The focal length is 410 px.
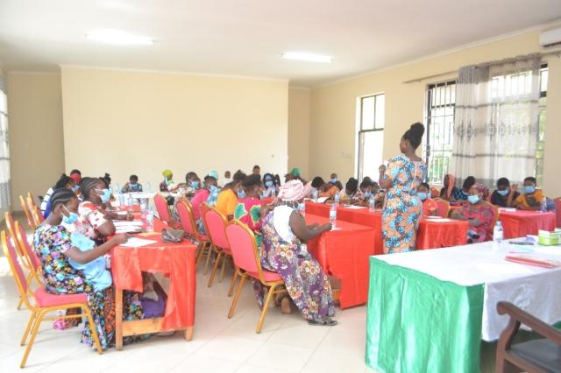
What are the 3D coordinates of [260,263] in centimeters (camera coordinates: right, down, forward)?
(-16, 62, 329)

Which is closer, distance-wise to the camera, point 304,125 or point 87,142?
point 87,142

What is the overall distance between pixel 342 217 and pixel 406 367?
2866 mm

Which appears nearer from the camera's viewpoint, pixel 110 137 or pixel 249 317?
pixel 249 317

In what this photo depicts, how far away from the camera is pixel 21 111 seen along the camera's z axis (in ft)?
33.1

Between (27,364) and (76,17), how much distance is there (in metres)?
4.98

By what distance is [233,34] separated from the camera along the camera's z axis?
6.75 metres

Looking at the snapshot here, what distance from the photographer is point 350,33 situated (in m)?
6.64

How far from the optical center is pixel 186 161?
1016 cm

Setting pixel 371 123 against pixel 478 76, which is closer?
pixel 478 76

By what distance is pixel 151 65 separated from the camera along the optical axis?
9.17 meters

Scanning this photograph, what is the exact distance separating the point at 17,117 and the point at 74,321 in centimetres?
873

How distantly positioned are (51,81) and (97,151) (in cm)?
245

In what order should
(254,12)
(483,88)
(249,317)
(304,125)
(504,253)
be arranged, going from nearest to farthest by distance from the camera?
(504,253) → (249,317) → (254,12) → (483,88) → (304,125)

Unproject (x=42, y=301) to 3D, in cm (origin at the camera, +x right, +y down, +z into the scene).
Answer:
(-152, 74, 265)

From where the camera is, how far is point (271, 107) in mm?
10836

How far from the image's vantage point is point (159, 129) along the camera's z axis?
9.88 meters

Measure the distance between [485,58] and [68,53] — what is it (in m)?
7.72

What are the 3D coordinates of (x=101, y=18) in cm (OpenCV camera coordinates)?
(-261, -244, 601)

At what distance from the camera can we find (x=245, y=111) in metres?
10.6

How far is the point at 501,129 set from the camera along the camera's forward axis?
6789mm

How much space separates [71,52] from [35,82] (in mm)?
2836

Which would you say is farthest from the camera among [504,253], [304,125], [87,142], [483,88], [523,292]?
[304,125]
